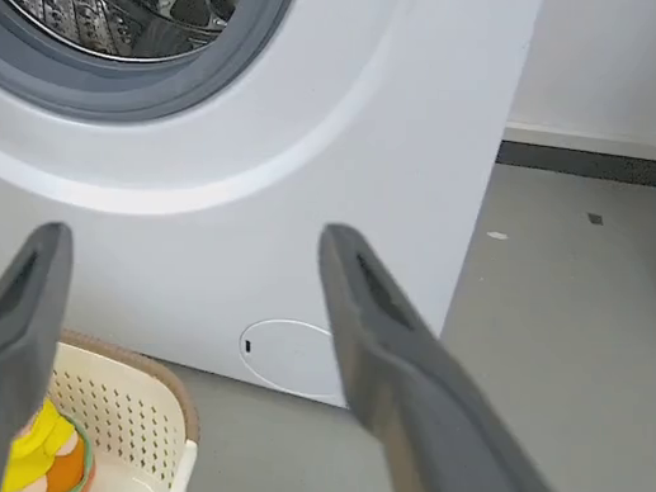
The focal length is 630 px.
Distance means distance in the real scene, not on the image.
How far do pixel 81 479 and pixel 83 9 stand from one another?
1.791 feet

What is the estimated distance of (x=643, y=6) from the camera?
0.83 m

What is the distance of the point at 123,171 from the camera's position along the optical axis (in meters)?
0.51

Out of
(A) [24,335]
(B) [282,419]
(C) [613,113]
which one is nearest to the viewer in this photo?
(A) [24,335]

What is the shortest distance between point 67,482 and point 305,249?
289 mm

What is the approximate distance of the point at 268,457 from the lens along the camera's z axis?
0.63 metres

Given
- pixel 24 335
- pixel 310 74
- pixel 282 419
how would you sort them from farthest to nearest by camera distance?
1. pixel 282 419
2. pixel 310 74
3. pixel 24 335

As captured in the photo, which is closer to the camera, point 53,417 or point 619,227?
point 53,417

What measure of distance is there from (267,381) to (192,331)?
9.2 cm

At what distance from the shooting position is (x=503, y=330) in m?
0.79

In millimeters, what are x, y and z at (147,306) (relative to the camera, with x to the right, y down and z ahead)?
(-176, 60, 596)

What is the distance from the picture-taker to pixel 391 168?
1.459 ft

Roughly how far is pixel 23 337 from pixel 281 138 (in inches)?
15.54

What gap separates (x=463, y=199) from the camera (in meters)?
0.46

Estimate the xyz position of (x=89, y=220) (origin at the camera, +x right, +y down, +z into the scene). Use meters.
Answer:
(-0.212, -0.022, 0.530)

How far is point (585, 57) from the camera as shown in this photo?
0.88 meters

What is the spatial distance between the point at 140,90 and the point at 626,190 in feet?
2.55

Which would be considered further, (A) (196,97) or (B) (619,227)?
(B) (619,227)

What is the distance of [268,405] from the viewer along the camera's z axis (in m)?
0.67

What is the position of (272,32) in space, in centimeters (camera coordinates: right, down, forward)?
(-3.7, -14.4, 41.5)

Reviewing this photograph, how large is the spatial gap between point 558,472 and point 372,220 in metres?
0.34

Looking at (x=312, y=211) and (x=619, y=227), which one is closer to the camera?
(x=312, y=211)

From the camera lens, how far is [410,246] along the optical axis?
48.9 cm
